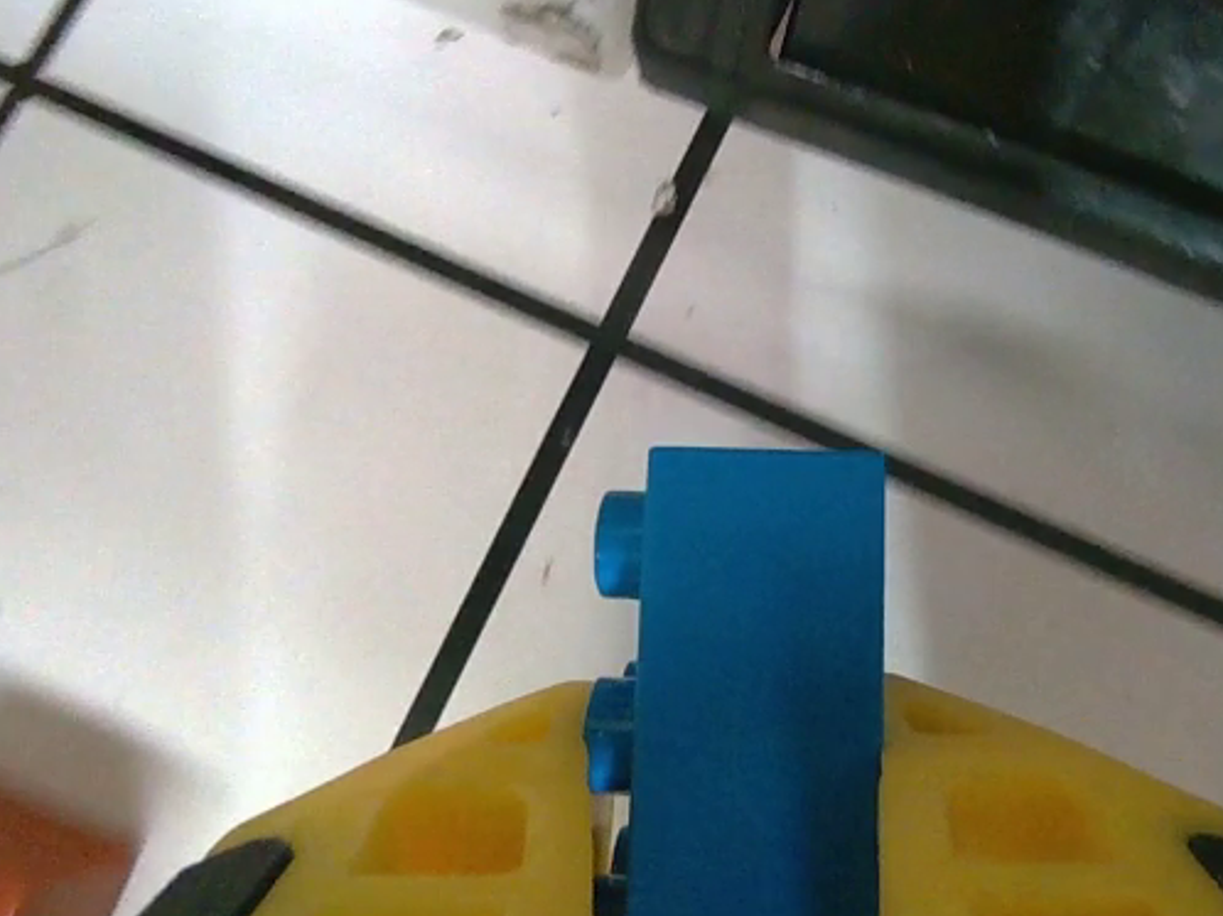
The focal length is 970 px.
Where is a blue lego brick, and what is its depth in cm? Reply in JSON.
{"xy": [752, 563], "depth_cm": 7.4}
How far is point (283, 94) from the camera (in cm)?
14.0
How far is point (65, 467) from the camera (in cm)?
13.1
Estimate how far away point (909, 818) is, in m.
0.066
